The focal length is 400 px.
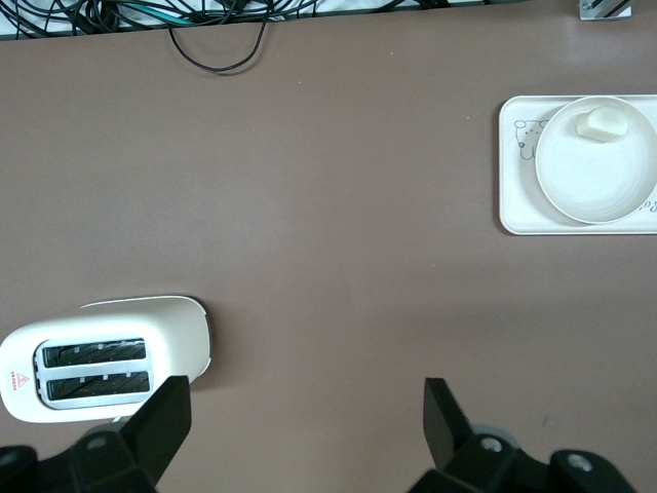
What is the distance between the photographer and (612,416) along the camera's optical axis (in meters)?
0.648

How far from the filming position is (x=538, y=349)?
64.6cm

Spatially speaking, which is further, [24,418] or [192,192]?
[192,192]

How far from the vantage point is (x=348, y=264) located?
644 millimetres

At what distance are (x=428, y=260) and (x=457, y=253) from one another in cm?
4.8

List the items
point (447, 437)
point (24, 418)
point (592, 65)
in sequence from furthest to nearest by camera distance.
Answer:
point (592, 65)
point (24, 418)
point (447, 437)

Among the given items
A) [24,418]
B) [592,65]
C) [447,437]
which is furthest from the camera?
[592,65]

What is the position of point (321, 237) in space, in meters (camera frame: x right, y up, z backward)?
(-0.016, 0.021, -0.644)

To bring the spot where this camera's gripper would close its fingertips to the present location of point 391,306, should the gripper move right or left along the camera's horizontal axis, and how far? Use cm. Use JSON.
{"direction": "right", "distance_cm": 10.7}

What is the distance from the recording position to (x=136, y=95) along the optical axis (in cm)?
63.9

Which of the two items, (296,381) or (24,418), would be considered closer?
(24,418)

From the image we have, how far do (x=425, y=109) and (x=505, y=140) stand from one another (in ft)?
0.453

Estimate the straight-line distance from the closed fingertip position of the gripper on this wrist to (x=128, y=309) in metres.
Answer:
0.466

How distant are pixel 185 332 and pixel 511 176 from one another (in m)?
0.553

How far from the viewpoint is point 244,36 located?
2.091 ft

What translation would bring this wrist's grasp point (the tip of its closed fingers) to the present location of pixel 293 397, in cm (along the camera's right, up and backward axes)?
(-5.3, -17.8, -48.5)

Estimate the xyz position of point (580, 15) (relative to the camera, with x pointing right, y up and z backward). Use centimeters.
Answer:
(40.0, 37.8, -63.5)

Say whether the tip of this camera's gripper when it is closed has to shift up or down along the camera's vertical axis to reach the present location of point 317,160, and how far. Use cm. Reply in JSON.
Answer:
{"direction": "up", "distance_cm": 20.7}

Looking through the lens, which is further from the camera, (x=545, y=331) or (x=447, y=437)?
(x=545, y=331)

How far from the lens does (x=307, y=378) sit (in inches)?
25.52

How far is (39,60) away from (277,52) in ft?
1.264

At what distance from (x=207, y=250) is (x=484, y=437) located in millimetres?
591

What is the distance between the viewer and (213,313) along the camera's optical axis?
2.121 feet

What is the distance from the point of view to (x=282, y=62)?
0.638 metres

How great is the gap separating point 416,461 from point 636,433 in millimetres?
365

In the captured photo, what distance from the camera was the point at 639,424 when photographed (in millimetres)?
648

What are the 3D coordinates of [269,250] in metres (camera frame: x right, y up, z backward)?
(-0.101, 0.001, -0.644)
